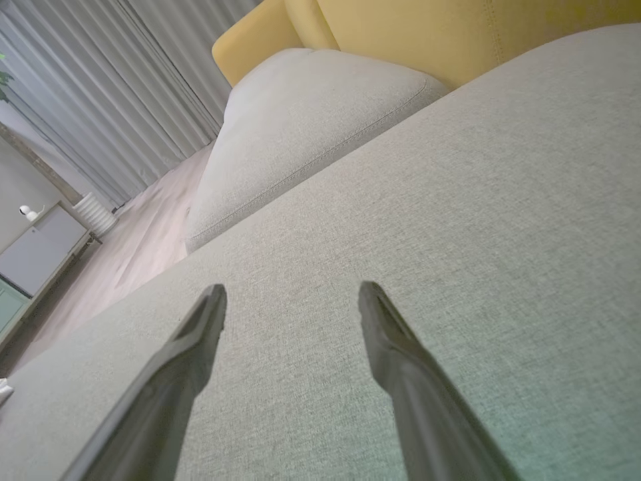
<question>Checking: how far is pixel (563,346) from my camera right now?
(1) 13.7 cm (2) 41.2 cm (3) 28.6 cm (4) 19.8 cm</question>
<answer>1</answer>
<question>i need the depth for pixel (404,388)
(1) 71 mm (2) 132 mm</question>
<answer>1</answer>
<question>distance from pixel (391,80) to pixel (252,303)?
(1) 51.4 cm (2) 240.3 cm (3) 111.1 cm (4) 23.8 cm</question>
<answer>1</answer>
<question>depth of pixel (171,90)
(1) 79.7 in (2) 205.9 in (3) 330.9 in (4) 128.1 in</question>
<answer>4</answer>
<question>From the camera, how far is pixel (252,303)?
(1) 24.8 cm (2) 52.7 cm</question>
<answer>1</answer>
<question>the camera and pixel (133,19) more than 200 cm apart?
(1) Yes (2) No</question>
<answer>1</answer>
